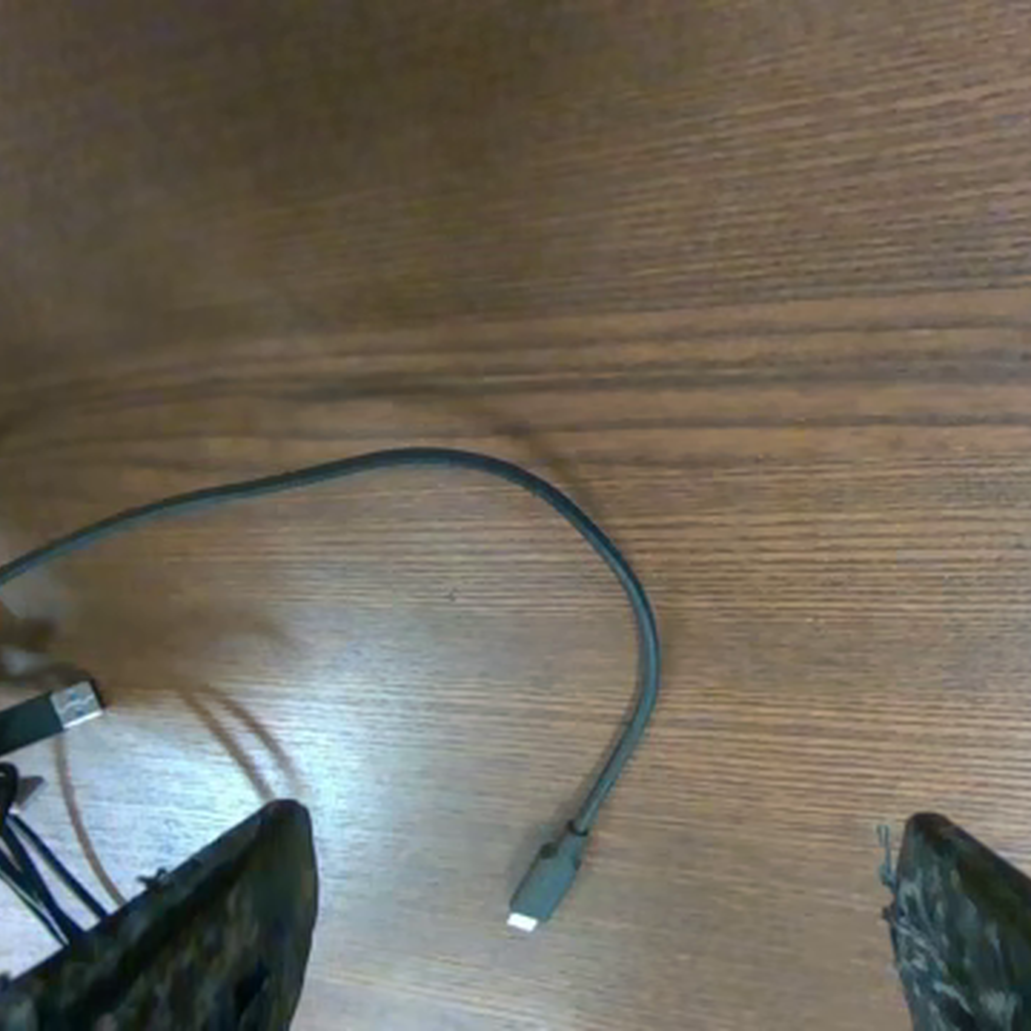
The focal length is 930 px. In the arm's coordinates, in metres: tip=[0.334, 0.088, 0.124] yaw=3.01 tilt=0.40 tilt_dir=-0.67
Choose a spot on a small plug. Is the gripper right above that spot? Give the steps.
Small plug: pixel (548, 877)
Going straight down, the gripper lands at: (809, 542)
Gap right in the image ≈ -0.068 m
Gap up in the image ≈ -0.106 m
Image right, in the arm's axes = (cos(yaw), sin(yaw)) = (cos(3.01), sin(3.01)) = (-0.991, 0.131)
Image up, in the arm's axes = (-sin(yaw), cos(yaw)) = (-0.131, -0.991)
Move = gap right · image right + gap up · image up = -0.068 · (-0.991, 0.131) + (-0.106) · (-0.131, -0.991) = (0.081, 0.096) m
Goal = tip + move = (0.334, 0.088) + (0.081, 0.096) = (0.415, 0.184) m
Length of the move = √(0.081² + 0.096²) = 0.126 m
Lined up (within 0.02 m)? 0.126 ≥ 0.02, so no
